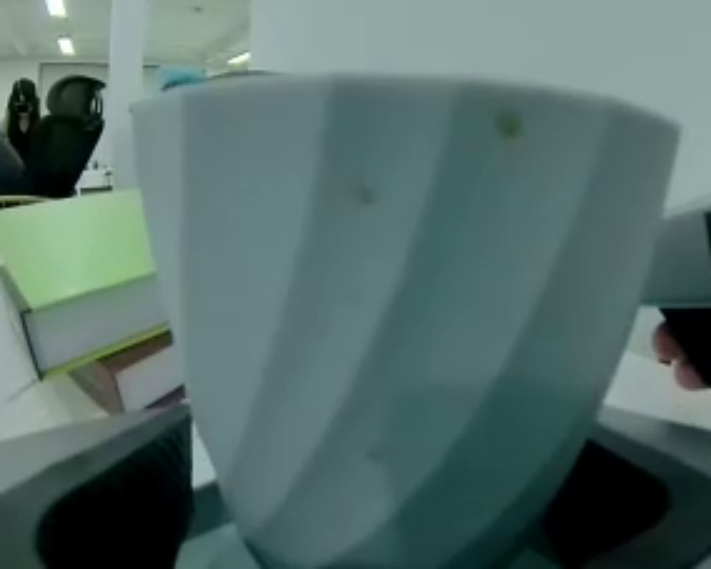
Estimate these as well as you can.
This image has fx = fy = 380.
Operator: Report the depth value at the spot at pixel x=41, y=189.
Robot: 116.1 centimetres
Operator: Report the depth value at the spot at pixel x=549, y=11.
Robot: 86.2 centimetres
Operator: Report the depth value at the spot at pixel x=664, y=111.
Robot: 72.5 centimetres
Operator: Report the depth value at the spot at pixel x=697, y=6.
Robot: 57.5 centimetres
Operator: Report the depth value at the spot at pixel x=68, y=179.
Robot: 128.7 centimetres
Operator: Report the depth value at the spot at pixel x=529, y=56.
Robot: 95.9 centimetres
